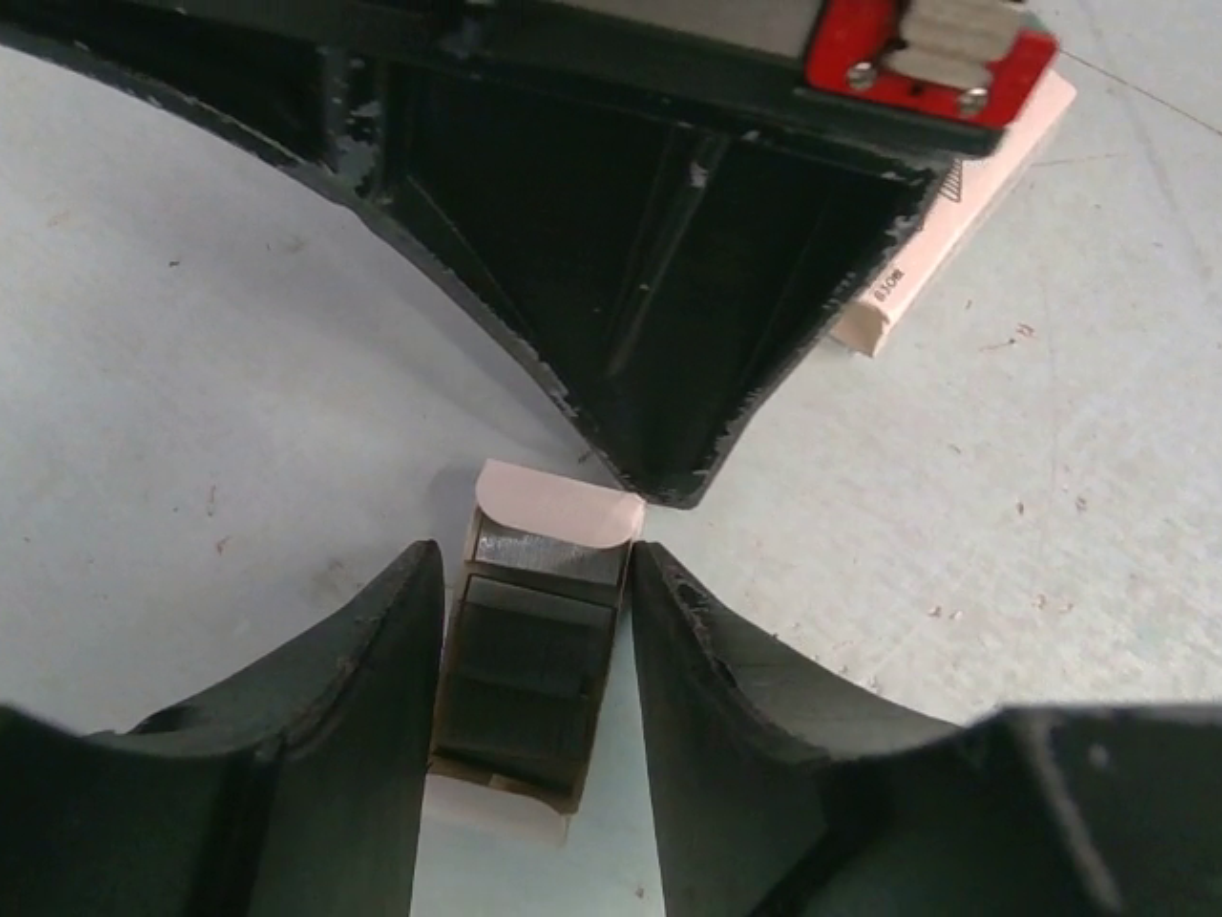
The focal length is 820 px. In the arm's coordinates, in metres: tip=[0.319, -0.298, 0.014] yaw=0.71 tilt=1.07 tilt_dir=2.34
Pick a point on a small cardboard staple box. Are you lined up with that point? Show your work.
Small cardboard staple box: pixel (554, 530)
Going straight down, the gripper lands at: (536, 558)
Error right in the image ≈ 0.004 m
Error up in the image ≈ 0.005 m
Image right, in the arm's axes = (cos(yaw), sin(yaw)) = (cos(0.71), sin(0.71)) = (0.758, 0.652)
Image up, in the arm's axes = (-sin(yaw), cos(yaw)) = (-0.652, 0.758)
Move = error right · image right + error up · image up = 0.004 · (0.758, 0.652) + 0.005 · (-0.652, 0.758) = (0.000, 0.006) m
Target = tip + move = (0.319, -0.298) + (0.000, 0.006) = (0.319, -0.292) m
Length of the move = √(0.000² + 0.006²) = 0.006 m
Lined up (within 0.02 m)? 0.006 < 0.02, so yes
